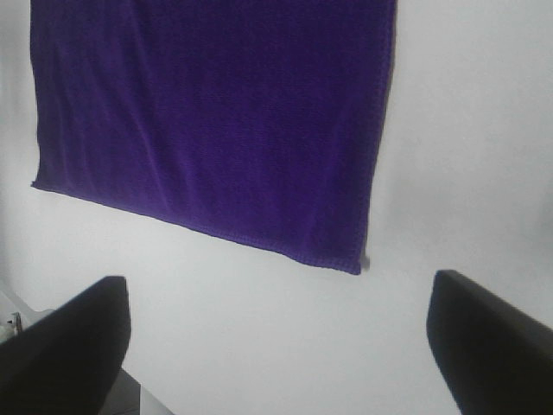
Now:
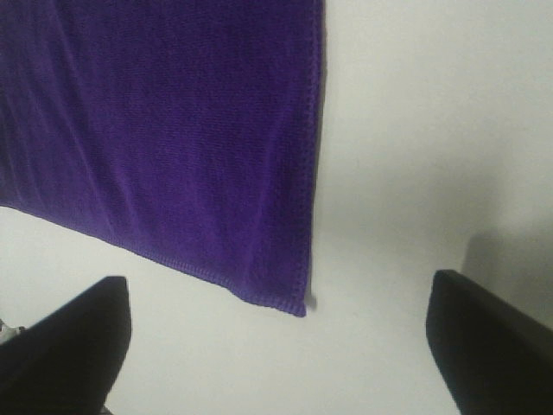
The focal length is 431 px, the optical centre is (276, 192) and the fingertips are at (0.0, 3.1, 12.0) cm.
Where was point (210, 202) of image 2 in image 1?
[273, 178]
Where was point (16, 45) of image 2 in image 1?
[84, 42]
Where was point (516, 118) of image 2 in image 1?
out of view
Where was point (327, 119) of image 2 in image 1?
[392, 104]
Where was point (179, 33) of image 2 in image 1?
[256, 32]
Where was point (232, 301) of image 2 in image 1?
[287, 265]
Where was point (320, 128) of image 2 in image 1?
[385, 111]
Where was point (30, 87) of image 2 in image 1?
[95, 80]
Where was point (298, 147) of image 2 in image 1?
[365, 127]
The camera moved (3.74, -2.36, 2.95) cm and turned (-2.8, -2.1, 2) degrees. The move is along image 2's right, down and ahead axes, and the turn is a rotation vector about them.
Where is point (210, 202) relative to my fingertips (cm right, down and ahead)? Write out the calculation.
In image 1: (273, 178)
Lens distortion: small
With the camera's turn undone = (273, 178) rotated by (2.8, 2.1, -2) degrees = (288, 157)
Disparity in x = 288 − 210 = 78 px
Pixels from centre = 288 − 276 = 12 px
Depth = (focal length × move right − pixels from centre × move ahead) / disparity = (431 × 3.74 − 12 × 2.95) / 78 = (1611.94 − 35.4) / 78 = 1576.54 / 78 = 20.2 cm
Right of the camera = (x − centre x) × depth / focal length = (210 − 276) × 20.2 / 431 = -3.1 cm
Down from the camera = (y − centre y) × depth / focal length = (202 − 192) × 20.2 / 431 = 0.5 cm
From the fingertips = (right, down, depth) − fingertips = (-3.1, 0.5, 20.2) − (0.0, 3.1, 12.0) = (-3.1, -2.6, 8.2) cm
Between the fingers? no
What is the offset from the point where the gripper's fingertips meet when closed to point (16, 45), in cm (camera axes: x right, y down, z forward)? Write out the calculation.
In image 1: (84, 42)
Lens distortion: small
With the camera's turn undone = (84, 42) rotated by (2.8, 2.1, -2) degrees = (94, 27)
Disparity in x = 94 − 16 = 78 px
Pixels from centre = 94 − 276 = -182 px
Depth = (focal length × move right − pixels from centre × move ahead) / disparity = (431 × 3.74 − (-182) × 2.95) / 78 = (1611.94 − (-536.9)) / 78 = 2148.84 / 78 = 27.5 cm
Right of the camera ≈ -16.3 cm
Down from the camera ≈ -9.3 cm
From the fingertips = (right, down, depth) − fingertips = (-16.3, -9.3, 27.5) − (0.0, 3.1, 12.0) = (-16.3, -12.4, 15.5) cm
Between the fingers? no
